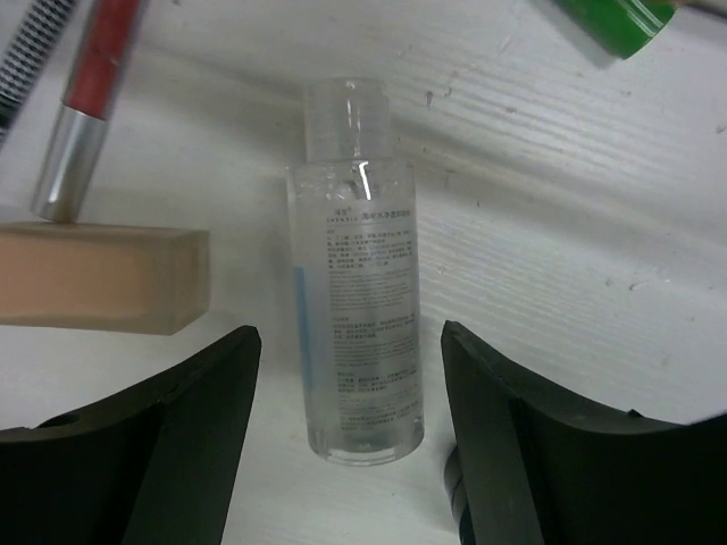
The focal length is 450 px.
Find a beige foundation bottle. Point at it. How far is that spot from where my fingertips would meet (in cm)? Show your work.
Where the fingertips would meet: at (350, 334), depth ~ 14.9 cm
Beige foundation bottle: at (80, 277), depth ~ 13.8 cm
Ahead = object depth - fingertip depth = 13.8 - 14.9 = -1.1 cm
Right of the fingertips ~ -8.3 cm
Down from the fingertips ~ -1.9 cm
Distance = sqrt(ahead**2 + right**2 + down**2) = sqrt((-1.1)**2 + (-8.3)**2 + (-1.9)**2) = 8.6 cm
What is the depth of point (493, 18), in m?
0.15
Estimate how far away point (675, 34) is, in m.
0.15
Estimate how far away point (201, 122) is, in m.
0.16
